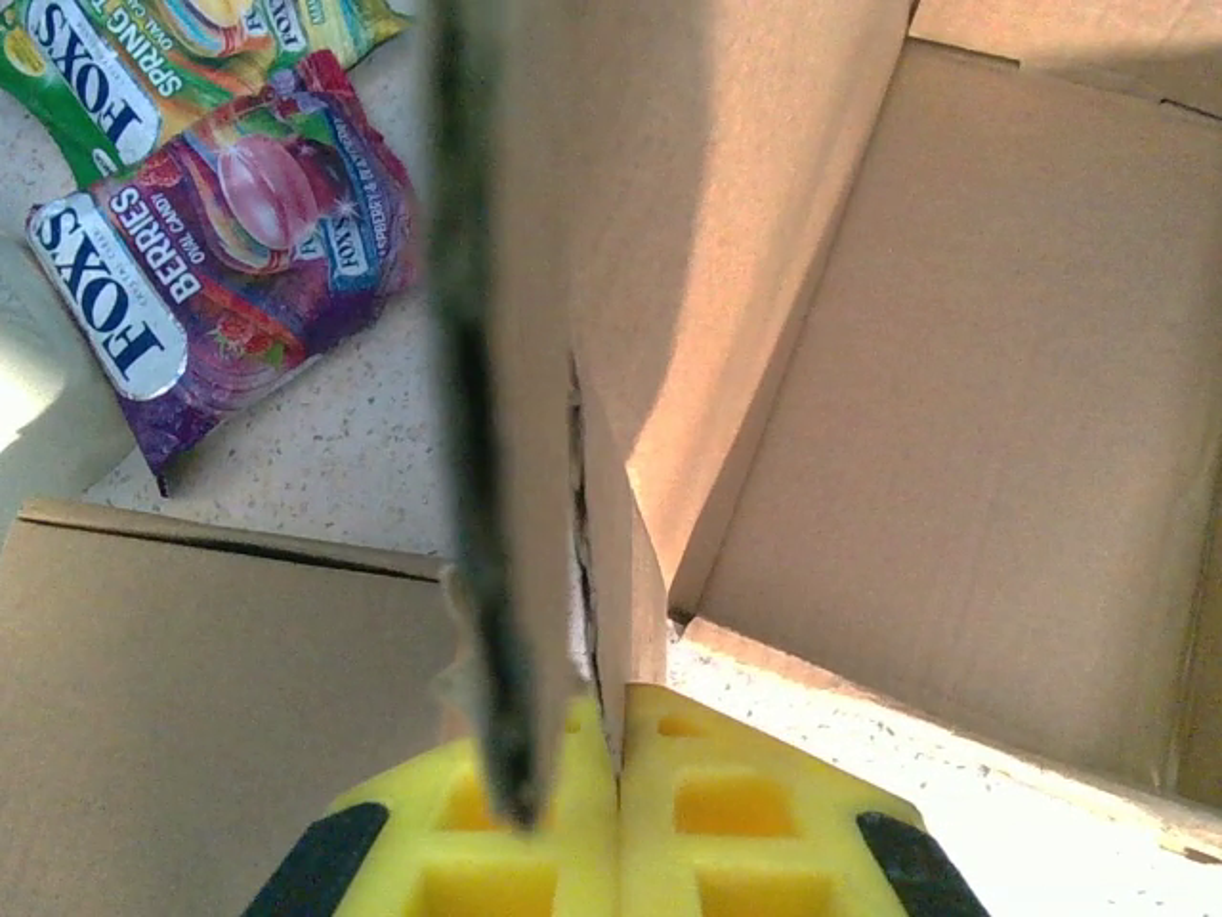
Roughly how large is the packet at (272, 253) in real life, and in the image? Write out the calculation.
True span ≈ 13.7 cm
Edge pixels: (95, 354), (407, 177)
Apparent span = √((407 − 95)² + (354 − 177)²) = 359 px
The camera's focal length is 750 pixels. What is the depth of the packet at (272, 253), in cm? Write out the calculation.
Depth = focal length × true span ÷ apparent span = 750 × 13.7 ÷ 359 = 28.6 cm
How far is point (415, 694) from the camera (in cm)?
21.1
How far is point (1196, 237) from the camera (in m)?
0.279
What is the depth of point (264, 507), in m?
0.289
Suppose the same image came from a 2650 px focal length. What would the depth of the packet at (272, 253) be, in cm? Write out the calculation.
Depth = focal length × true span ÷ apparent span = 2650 × 13.7 ÷ 359 = 101.1 cm
